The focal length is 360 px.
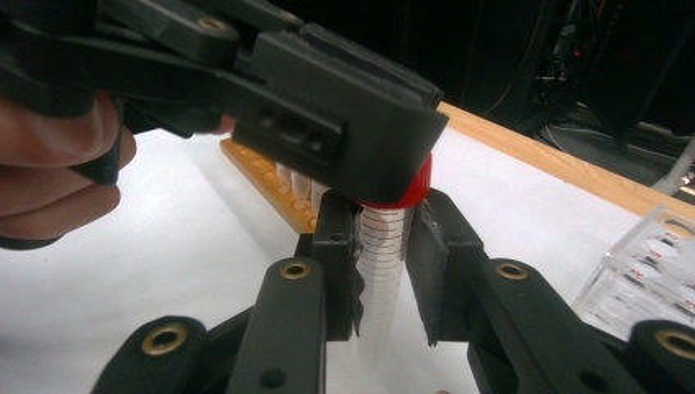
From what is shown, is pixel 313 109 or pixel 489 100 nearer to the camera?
pixel 313 109

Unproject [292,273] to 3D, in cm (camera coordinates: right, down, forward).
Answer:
(-1.2, 1.7, 7.8)

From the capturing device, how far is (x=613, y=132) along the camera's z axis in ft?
4.825

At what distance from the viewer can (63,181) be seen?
91mm

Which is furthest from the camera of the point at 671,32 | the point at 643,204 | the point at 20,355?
the point at 671,32

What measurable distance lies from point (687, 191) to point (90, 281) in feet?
6.138

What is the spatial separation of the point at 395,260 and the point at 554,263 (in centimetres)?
24.4

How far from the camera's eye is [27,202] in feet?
0.289

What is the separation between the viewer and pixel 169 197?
1.193ft

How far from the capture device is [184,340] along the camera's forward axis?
0.212ft

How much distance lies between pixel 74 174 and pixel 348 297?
0.078 metres

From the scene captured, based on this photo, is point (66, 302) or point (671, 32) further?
point (671, 32)

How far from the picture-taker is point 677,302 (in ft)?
0.595

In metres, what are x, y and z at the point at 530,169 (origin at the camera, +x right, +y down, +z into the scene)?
(0.206, -0.030, 0.399)

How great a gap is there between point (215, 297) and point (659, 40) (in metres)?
1.700

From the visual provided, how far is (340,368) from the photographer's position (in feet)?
0.736

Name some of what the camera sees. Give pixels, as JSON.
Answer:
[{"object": "clear tube", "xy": [384, 271]}, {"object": "clear rack", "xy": [656, 274]}]

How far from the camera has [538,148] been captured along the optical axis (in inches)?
18.69
